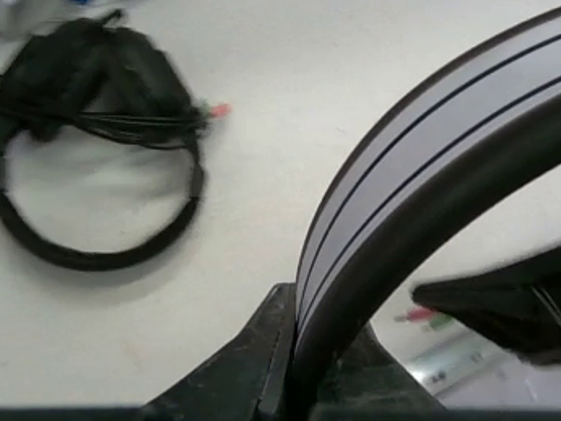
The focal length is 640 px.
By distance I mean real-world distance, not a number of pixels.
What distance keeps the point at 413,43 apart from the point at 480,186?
554mm

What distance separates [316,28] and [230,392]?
0.535 m

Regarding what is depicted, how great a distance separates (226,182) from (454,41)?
10.45 inches

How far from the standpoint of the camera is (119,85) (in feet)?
1.512

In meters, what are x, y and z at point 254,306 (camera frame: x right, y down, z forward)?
(-0.020, 0.076, 0.509)

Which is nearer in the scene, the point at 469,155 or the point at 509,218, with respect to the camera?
the point at 469,155

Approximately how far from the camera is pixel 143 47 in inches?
18.68

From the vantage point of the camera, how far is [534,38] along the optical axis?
9.3cm

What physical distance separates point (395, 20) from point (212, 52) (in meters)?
0.178

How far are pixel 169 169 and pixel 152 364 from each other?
0.505 ft

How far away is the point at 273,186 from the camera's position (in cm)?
53.8

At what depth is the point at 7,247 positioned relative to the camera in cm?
49.0

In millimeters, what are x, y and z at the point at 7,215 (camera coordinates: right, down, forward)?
(-188, 4, 461)

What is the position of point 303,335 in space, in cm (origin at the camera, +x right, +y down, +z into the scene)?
(0.4, 1.9, 9.7)

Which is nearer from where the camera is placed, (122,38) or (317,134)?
(122,38)

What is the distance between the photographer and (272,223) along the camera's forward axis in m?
0.529

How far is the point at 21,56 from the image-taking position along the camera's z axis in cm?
46.5

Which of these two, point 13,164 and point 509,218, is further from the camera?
point 509,218

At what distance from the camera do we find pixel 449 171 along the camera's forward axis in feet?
0.264

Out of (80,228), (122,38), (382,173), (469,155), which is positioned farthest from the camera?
(80,228)

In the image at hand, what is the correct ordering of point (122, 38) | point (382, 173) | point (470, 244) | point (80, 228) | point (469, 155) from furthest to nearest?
point (470, 244), point (80, 228), point (122, 38), point (382, 173), point (469, 155)

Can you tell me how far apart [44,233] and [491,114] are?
0.462 meters

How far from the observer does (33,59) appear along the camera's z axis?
456 millimetres
